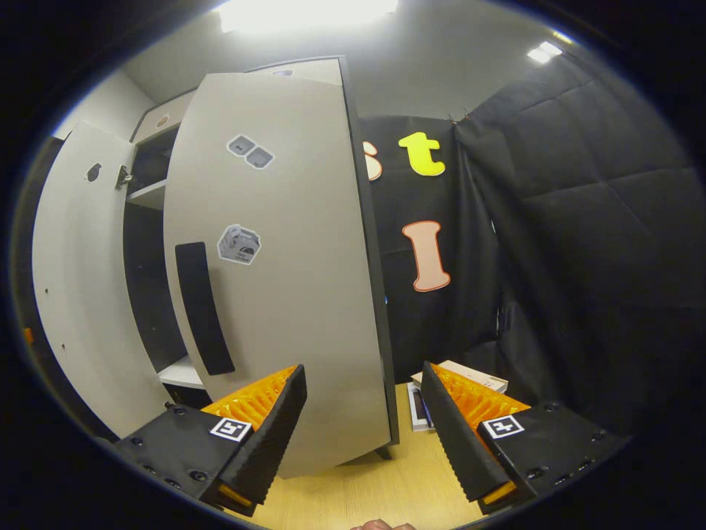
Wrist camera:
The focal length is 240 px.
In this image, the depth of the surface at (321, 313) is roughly 29.0 centimetres.
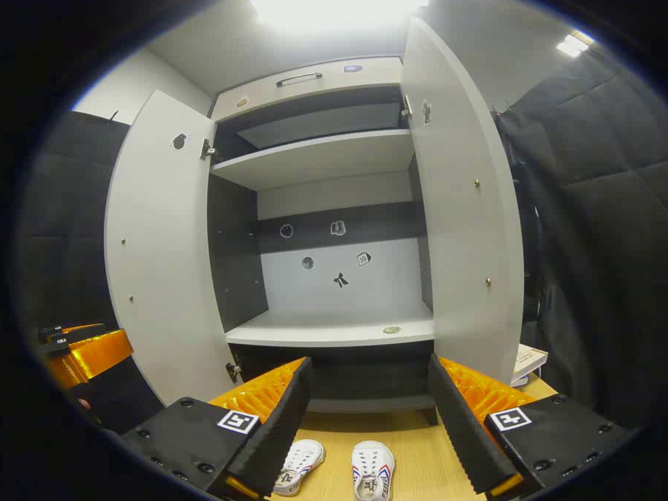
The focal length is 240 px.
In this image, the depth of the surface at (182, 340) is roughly 35.2 centimetres.
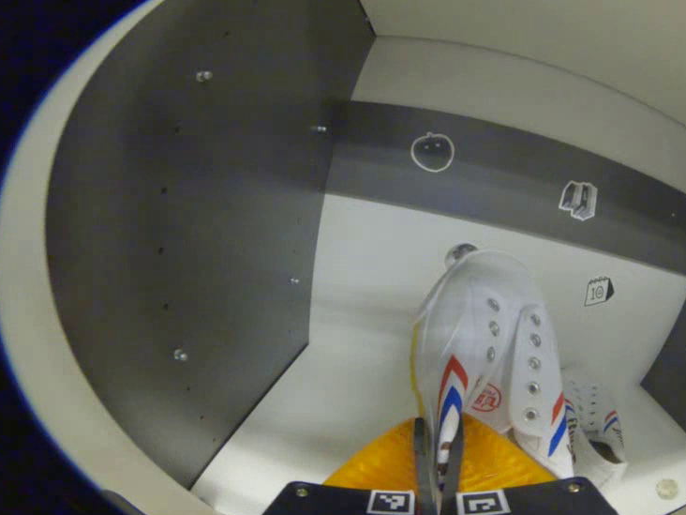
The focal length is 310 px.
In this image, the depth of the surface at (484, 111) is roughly 22.9 centimetres.
